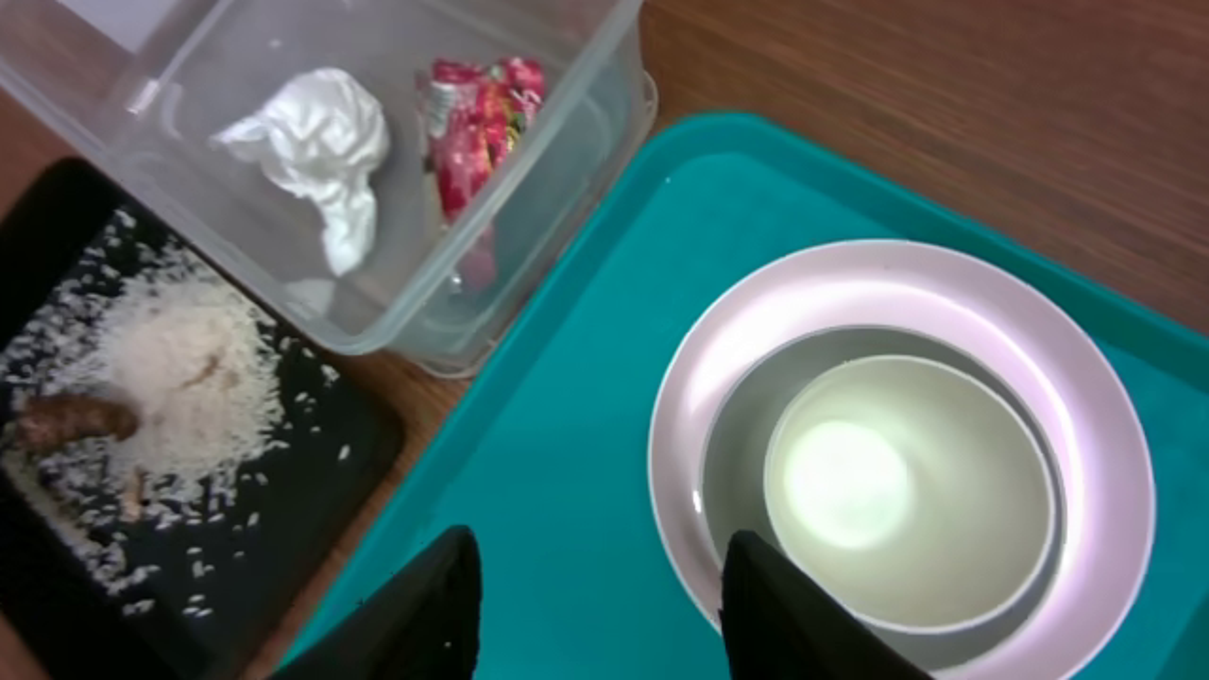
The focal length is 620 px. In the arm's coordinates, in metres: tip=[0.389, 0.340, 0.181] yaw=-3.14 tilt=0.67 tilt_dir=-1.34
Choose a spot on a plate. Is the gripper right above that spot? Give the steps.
Plate: at (690, 407)
Going straight down, the gripper lands at: (669, 508)
Offset right in the picture ≈ 0.009 m
Offset up in the picture ≈ 0.043 m
Picture right, in the arm's axes = (cos(yaw), sin(yaw)) = (cos(-3.14), sin(-3.14)) = (-1.000, -0.002)
Picture up, in the arm's axes = (-sin(yaw), cos(yaw)) = (0.002, -1.000)
Move = offset right × picture right + offset up × picture up = 0.009 × (-1.000, -0.002) + 0.043 × (0.002, -1.000) = (-0.009, -0.043) m
New position = tip + move = (0.389, 0.340) + (-0.009, -0.043) = (0.380, 0.297) m
Length of the move = √((-0.009)² + (-0.043)²) = 0.044 m
Lined up (within 0.02 m)? 0.044 ≥ 0.02, so no
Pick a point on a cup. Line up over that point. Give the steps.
Cup: at (907, 484)
Going straight down, the gripper lands at: (669, 508)
Offset right in the picture ≈ 0.099 m
Offset up in the picture ≈ 0.010 m
Picture right, in the arm's axes = (cos(yaw), sin(yaw)) = (cos(-3.14), sin(-3.14)) = (-1.000, -0.002)
Picture up, in the arm's axes = (-sin(yaw), cos(yaw)) = (0.002, -1.000)
Move = offset right × picture right + offset up × picture up = 0.099 × (-1.000, -0.002) + 0.010 × (0.002, -1.000) = (-0.099, -0.010) m
New position = tip + move = (0.389, 0.340) + (-0.099, -0.010) = (0.290, 0.330) m
Length of the move = √((-0.099)² + (-0.010)²) = 0.100 m
Lined up before moving (within 0.02 m)? 0.100 ≥ 0.02, so no
